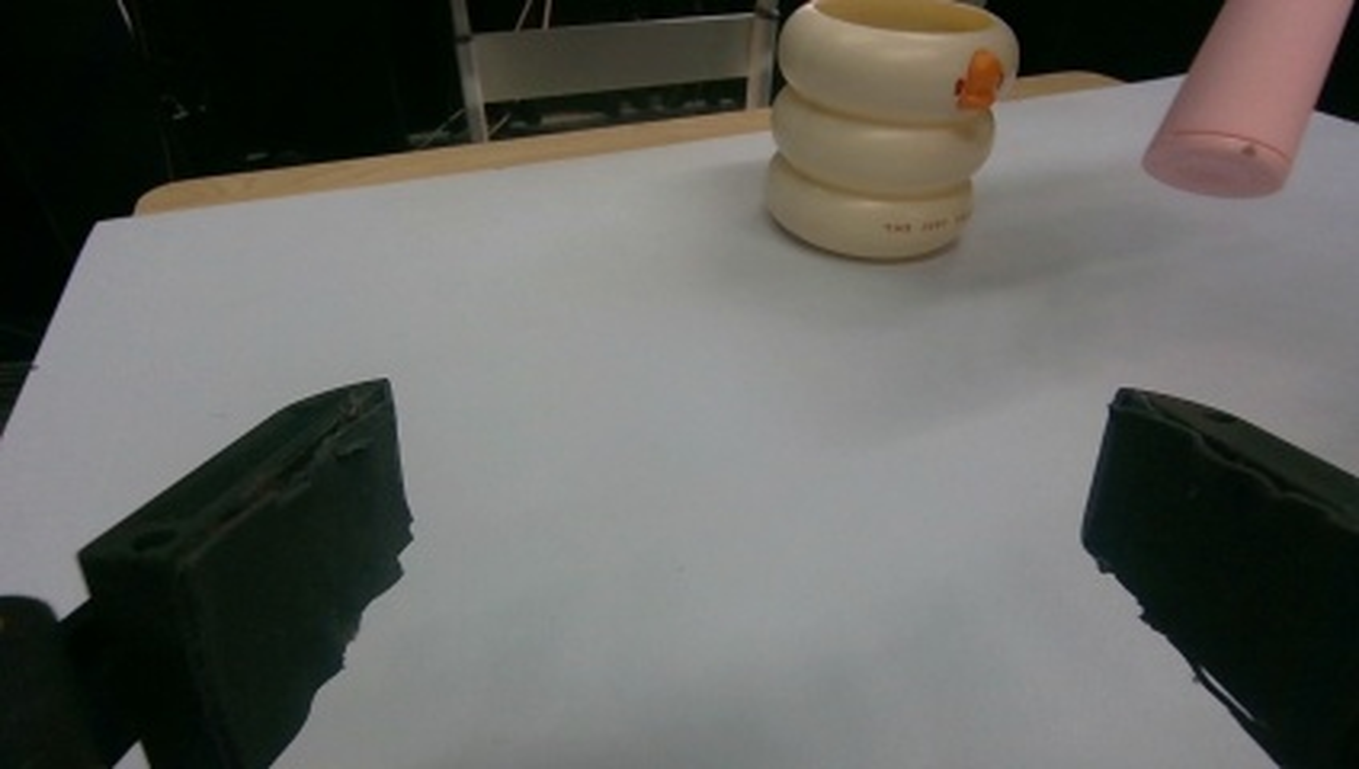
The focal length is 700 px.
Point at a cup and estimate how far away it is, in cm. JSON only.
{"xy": [886, 136], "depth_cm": 29.2}
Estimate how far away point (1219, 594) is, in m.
0.071
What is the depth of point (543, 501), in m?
0.213
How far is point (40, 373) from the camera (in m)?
0.254
